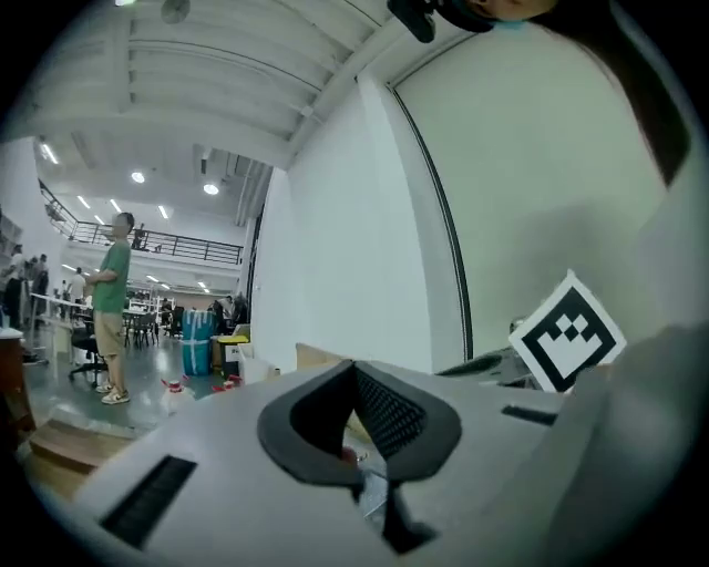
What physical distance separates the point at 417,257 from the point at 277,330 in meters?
1.092

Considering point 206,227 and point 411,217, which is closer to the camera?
point 411,217

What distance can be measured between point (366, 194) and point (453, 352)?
1.818ft

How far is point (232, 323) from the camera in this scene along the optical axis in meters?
3.714

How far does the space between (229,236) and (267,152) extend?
5.441 metres

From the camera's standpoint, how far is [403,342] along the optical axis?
1.153 feet

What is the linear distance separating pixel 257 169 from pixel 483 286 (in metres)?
5.471

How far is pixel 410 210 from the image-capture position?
1.236ft

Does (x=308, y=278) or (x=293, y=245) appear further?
(x=293, y=245)

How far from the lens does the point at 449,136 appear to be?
0.512m

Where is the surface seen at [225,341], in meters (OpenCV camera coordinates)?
(-1.710, 0.818, 1.848)

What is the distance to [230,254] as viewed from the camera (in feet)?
17.415

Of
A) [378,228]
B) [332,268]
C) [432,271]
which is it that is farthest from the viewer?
[332,268]

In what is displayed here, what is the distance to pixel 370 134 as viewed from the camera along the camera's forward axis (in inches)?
21.74

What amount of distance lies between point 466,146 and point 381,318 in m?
0.711

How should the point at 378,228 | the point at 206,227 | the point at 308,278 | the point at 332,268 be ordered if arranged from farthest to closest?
the point at 206,227
the point at 308,278
the point at 332,268
the point at 378,228

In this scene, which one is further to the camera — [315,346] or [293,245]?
[293,245]

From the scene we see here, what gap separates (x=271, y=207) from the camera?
188.7 cm

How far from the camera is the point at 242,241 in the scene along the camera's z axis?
5.584 m

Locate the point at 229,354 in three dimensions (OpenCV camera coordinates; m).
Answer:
(-1.619, 0.978, 1.799)

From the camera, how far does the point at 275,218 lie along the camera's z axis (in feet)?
5.236

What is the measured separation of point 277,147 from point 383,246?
184.6cm

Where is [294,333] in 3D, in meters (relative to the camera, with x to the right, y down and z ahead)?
(-0.323, 0.292, 0.864)
